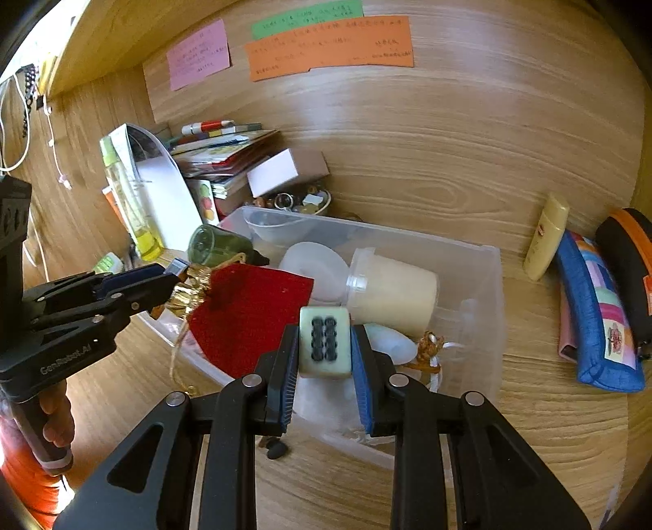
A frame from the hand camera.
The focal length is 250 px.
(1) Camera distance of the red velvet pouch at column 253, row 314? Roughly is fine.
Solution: approximately 15 centimeters
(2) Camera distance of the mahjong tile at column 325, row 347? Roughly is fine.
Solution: approximately 11 centimeters
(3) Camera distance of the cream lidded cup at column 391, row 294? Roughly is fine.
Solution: approximately 17 centimeters
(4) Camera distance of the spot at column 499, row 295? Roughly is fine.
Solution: approximately 13 centimeters
